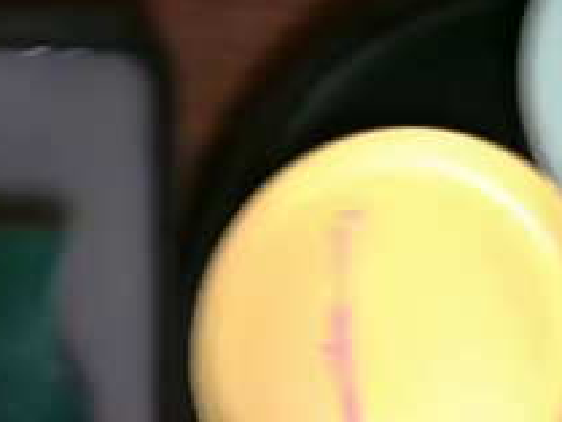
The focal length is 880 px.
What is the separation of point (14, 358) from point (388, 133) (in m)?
0.175

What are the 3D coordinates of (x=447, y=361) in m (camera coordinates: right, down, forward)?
(0.073, 0.066, 0.384)

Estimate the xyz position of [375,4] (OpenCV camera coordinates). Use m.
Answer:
(0.042, -0.092, 0.390)

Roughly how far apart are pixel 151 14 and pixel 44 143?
0.235 feet

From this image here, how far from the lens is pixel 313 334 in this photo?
0.374 metres

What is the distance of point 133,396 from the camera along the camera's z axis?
360 mm

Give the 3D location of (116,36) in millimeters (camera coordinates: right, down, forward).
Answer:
(-69, -73, 368)

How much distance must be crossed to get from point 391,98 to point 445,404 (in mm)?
137

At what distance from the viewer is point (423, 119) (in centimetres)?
38.9

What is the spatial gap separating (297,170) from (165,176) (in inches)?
2.20

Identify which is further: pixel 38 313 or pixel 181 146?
pixel 181 146

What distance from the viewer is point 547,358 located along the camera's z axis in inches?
15.43

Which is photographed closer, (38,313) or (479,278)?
(38,313)

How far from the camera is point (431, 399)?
1.253 ft

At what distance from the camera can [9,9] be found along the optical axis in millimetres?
362

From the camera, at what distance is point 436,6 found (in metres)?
0.392

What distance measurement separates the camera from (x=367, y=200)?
38.1 centimetres

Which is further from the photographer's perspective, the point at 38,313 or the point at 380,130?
the point at 380,130

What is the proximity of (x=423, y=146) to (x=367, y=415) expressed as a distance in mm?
118

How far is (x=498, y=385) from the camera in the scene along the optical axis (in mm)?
388

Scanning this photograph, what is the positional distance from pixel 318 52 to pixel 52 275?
0.484 feet
